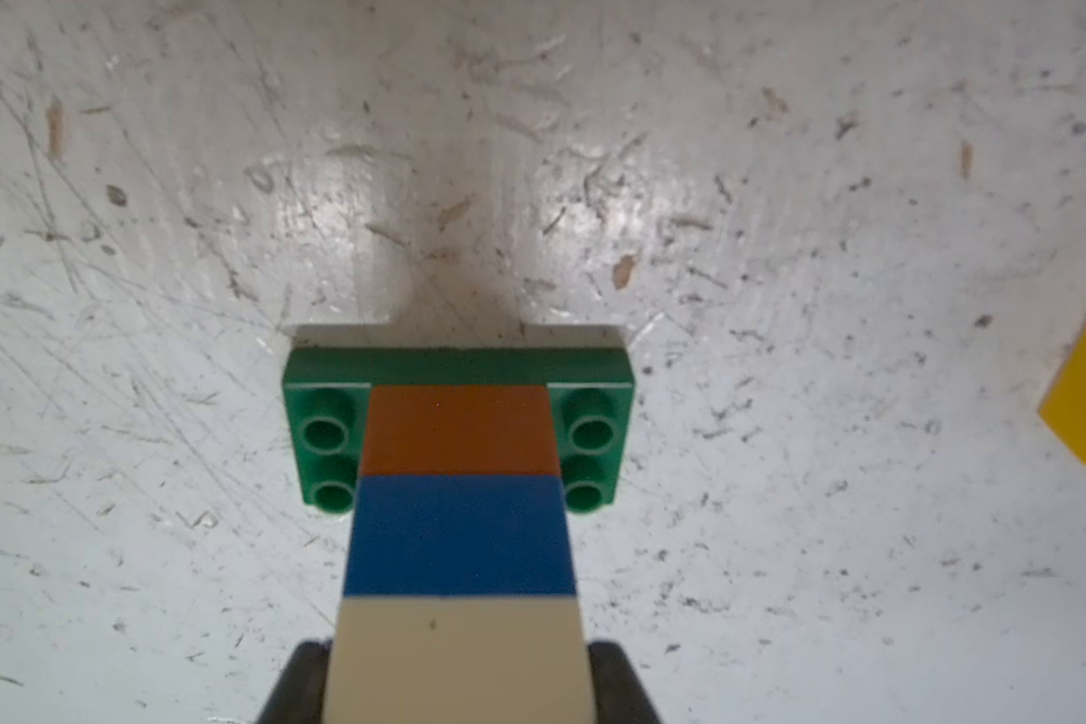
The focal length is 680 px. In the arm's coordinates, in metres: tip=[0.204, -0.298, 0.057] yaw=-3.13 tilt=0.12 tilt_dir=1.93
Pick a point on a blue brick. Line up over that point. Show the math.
Blue brick: pixel (445, 534)
Going straight down, the gripper lands at: (459, 679)
Error right in the picture ~ -0.002 m
Error up in the picture ~ 0.017 m
Picture right, in the arm's axes = (cos(yaw), sin(yaw)) = (cos(-3.13), sin(-3.13)) = (-1.000, -0.012)
Picture up, in the arm's axes = (-sin(yaw), cos(yaw)) = (0.012, -1.000)
Move = error right * picture right + error up * picture up = -0.002 * (-1.000, -0.012) + 0.017 * (0.012, -1.000) = (0.002, -0.017) m
Target = tip + move = (0.204, -0.298) + (0.002, -0.017) = (0.206, -0.315) m
Distance to move = sqrt(0.002**2 + (-0.017)**2) = 0.017 m
Lined up to begin with (within 0.02 m)? 0.017 < 0.02, so yes
